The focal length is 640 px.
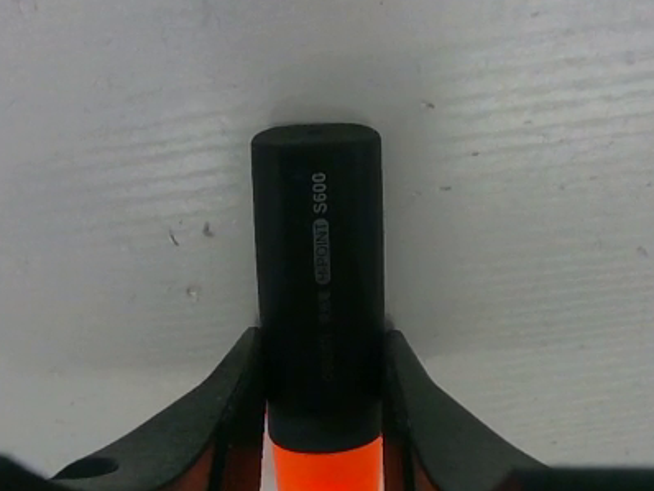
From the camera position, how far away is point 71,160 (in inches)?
5.14

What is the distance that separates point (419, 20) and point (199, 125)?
0.150ft

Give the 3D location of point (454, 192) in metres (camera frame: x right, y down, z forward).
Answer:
(0.026, -0.011, 0.129)

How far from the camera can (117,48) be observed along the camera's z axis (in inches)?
4.68

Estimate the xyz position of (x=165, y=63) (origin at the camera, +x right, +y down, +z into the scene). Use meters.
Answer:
(-0.030, -0.033, 0.120)

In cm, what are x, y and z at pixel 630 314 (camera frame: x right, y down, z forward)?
(6.9, 1.6, 14.1)

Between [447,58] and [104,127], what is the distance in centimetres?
6.7

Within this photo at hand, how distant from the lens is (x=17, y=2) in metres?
0.116

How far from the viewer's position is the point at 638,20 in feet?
0.363

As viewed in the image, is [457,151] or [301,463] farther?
[301,463]

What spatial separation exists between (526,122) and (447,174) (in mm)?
18

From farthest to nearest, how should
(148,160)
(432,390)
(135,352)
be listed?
(135,352), (148,160), (432,390)

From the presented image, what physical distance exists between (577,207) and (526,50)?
3.5 centimetres

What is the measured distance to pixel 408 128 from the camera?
4.85 inches

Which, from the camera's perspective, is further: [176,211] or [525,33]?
[176,211]

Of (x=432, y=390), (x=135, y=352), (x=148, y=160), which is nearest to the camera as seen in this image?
(x=432, y=390)

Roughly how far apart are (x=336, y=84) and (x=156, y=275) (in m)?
0.058

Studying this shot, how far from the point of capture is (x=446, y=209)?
131 millimetres

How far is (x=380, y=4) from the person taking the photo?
4.42 inches

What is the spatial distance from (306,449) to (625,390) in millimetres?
79

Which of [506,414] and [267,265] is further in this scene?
[506,414]

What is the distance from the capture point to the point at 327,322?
12.9cm

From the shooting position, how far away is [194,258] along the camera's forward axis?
141 mm
